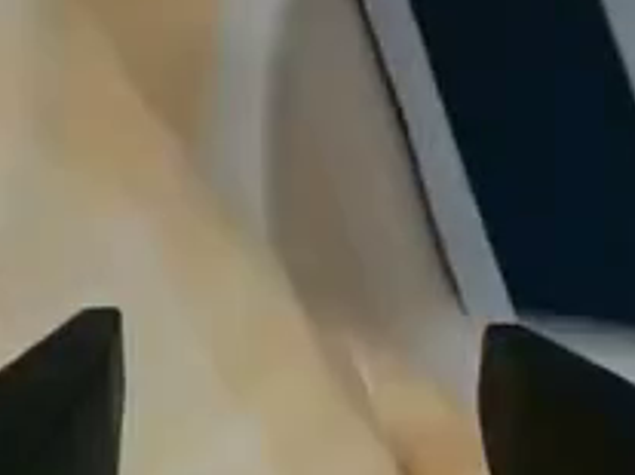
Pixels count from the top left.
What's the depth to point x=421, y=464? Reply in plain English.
Looks like 269 mm.

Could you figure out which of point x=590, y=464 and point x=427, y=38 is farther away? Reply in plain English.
Point x=427, y=38 is the farther one.

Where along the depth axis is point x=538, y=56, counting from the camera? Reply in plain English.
257 mm, roughly.

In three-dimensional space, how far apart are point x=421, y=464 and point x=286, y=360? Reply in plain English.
Somewhere around 55 mm.

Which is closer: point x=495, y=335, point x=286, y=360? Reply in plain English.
Point x=495, y=335 is nearer the lens.

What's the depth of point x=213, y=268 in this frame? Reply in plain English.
That's 229 mm.

